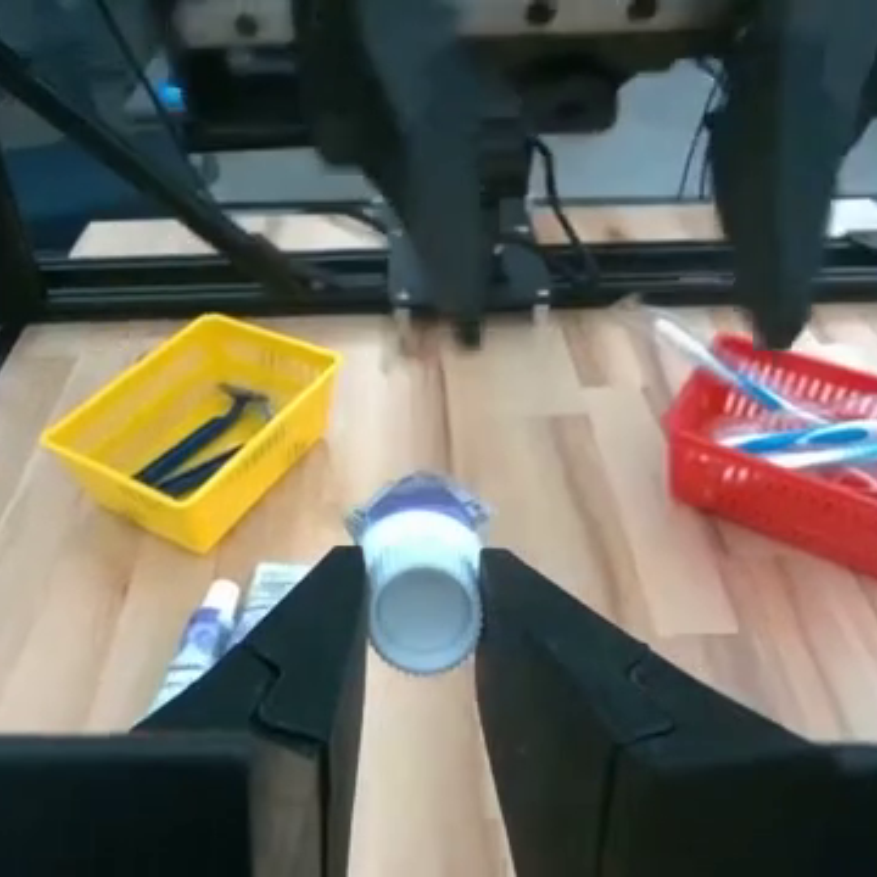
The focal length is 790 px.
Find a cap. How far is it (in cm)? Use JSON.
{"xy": [420, 544], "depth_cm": 10.2}
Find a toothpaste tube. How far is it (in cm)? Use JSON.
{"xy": [208, 629], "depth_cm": 38.2}
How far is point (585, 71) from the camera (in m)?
0.18
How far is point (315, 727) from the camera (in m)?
0.06
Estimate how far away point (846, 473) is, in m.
0.41
